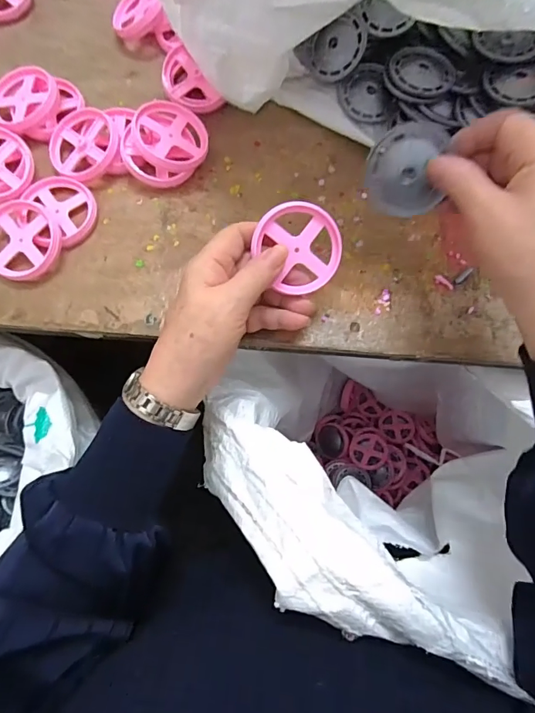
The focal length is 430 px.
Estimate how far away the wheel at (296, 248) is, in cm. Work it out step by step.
Edge pixels: (296, 201), (296, 296)
Physical size ≈ 6.9 cm
Size in the image = 296 − 201 = 95 px
Distance from the camera = focal length × physical size ÷ size in the image = 430 × 6.9 ÷ 95 = 31.2 cm
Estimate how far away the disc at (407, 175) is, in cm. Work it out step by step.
Edge pixels: (407, 121), (407, 218)
Physical size ≈ 6.5 cm
Size in the image = 218 − 121 = 97 px
Distance from the camera = focal length × physical size ÷ size in the image = 430 × 6.5 ÷ 97 = 28.8 cm
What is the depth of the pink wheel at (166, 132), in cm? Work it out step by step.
Edge pixels: (132, 135), (208, 136)
Physical size ≈ 6.6 cm
Size in the image = √((208 − 132)² + (136 − 135)²) = 76 px
Distance from the camera = focal length × physical size ÷ size in the image = 430 × 6.6 ÷ 76 = 37.3 cm
